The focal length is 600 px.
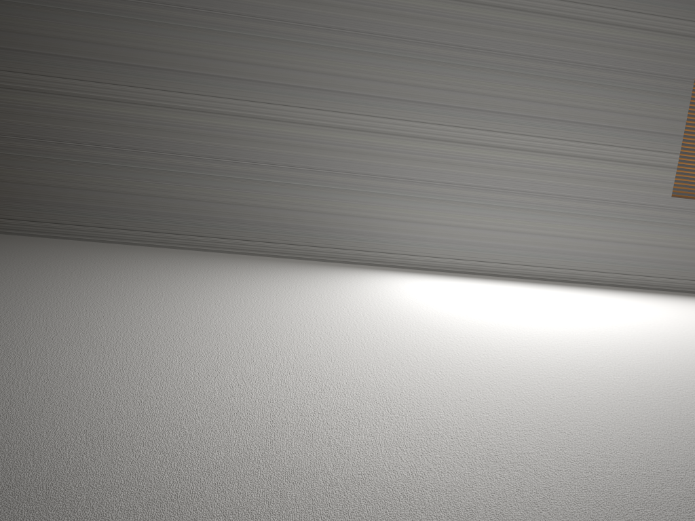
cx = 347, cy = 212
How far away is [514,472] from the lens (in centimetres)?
166

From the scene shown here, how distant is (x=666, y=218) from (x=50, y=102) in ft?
13.3

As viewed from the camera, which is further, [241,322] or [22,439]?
[241,322]

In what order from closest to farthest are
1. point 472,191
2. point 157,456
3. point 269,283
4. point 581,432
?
1. point 157,456
2. point 581,432
3. point 269,283
4. point 472,191

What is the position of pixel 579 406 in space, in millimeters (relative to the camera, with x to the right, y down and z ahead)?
(831, 692, 2145)

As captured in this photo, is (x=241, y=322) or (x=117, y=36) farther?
(x=117, y=36)

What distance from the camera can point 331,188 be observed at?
12.5 feet

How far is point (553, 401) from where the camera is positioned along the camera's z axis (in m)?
2.15

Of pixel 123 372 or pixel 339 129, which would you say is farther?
pixel 339 129

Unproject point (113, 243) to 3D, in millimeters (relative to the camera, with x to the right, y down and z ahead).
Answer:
(-1444, 193, 3694)

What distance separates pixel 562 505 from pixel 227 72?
2.92 metres

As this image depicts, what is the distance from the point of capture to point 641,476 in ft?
5.63

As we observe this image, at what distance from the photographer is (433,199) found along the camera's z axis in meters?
3.92

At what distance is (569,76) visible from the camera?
391 cm

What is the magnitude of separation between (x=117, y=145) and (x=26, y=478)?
8.31 feet

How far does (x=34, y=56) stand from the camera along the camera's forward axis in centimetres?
347

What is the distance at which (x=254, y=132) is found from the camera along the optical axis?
12.1 ft

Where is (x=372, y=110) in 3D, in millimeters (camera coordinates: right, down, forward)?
(160, -644, 3776)

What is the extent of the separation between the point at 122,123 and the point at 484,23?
7.58 ft

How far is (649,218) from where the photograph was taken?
4139mm

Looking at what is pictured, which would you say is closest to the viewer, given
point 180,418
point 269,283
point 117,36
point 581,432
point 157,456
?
point 157,456

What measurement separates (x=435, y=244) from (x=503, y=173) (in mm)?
651

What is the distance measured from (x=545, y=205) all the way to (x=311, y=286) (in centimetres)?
176
